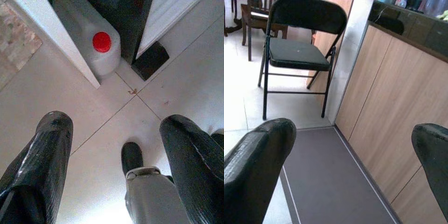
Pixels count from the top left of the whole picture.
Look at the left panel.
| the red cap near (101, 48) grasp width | 4 cm |
